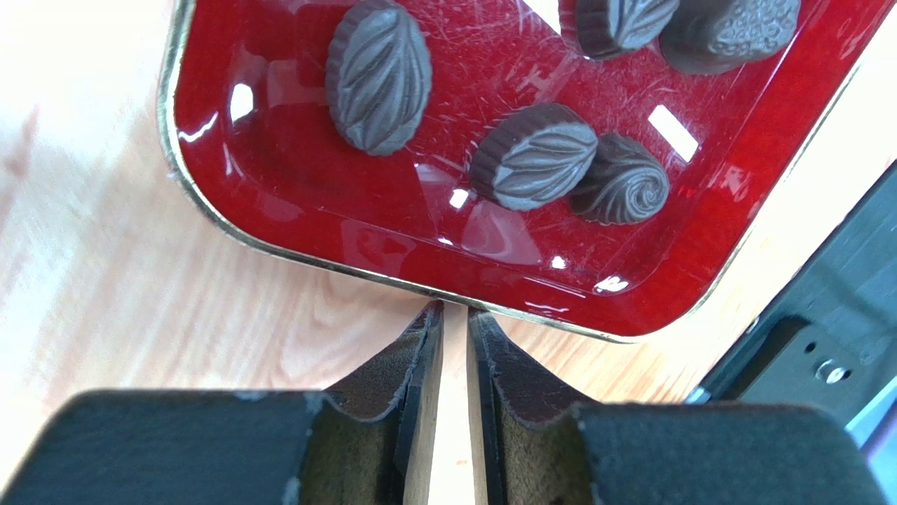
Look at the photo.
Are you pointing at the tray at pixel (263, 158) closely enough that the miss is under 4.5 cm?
No.
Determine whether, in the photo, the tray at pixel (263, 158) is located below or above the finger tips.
Above.
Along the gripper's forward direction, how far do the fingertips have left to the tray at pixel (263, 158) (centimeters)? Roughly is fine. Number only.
1
